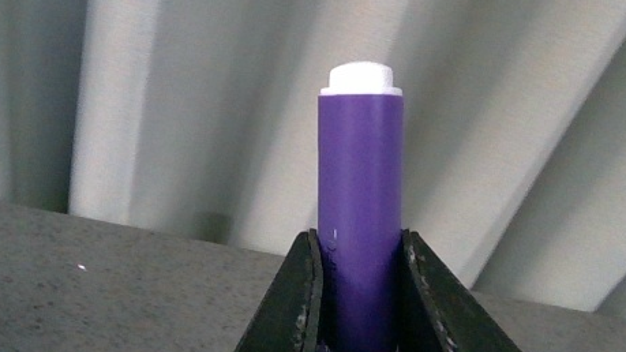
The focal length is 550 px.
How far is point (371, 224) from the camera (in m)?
0.088
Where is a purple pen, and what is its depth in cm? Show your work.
Position in the image: (360, 103)
Endpoints: (324, 259), (395, 260)
Size in pixels = √((395 - 324)² + (260 - 259)²) = 71 px
Physical size ≈ 1.2 cm
Depth = focal length · physical size / size in pixels = 550 · 1.2 / 71 = 9.3 cm
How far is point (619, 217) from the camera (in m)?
0.414
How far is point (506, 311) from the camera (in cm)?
45.3
